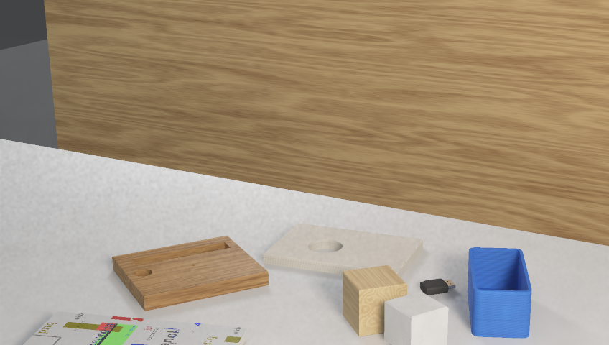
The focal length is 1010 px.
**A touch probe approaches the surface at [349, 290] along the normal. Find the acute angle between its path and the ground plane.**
~0 degrees

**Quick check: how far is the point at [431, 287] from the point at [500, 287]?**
~70 millimeters

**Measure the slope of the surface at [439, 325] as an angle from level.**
~90 degrees

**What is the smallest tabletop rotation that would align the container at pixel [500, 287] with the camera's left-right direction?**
~84 degrees

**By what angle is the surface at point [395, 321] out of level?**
~90 degrees

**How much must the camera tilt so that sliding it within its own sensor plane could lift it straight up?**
~18 degrees

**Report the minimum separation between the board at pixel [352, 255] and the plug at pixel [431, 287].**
~27 millimeters

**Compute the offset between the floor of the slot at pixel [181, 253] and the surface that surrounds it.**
~8 millimeters

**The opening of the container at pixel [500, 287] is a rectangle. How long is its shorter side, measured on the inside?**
~46 millimeters

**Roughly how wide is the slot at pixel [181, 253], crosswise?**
~18 millimeters

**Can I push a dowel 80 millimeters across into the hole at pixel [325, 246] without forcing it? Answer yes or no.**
No

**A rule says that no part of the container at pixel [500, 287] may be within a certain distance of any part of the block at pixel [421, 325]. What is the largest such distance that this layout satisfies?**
~35 millimeters

